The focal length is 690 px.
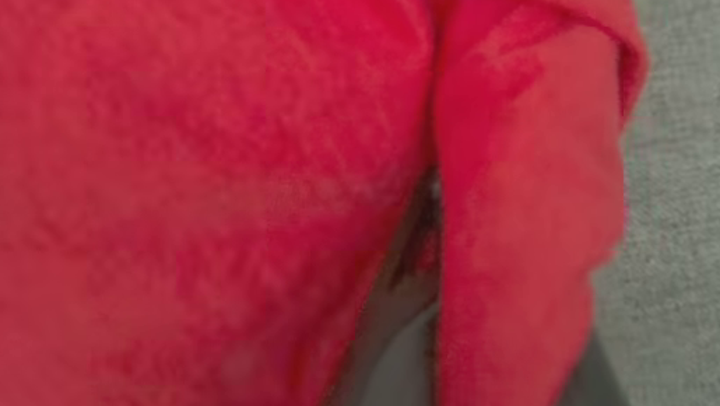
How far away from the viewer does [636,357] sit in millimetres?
111

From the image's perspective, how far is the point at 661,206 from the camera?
105 mm

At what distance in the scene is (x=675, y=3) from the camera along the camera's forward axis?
0.320ft

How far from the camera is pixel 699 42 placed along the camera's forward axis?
0.099 m

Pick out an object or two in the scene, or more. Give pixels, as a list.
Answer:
- red garment [10, 112]

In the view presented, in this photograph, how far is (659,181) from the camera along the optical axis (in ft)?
0.343
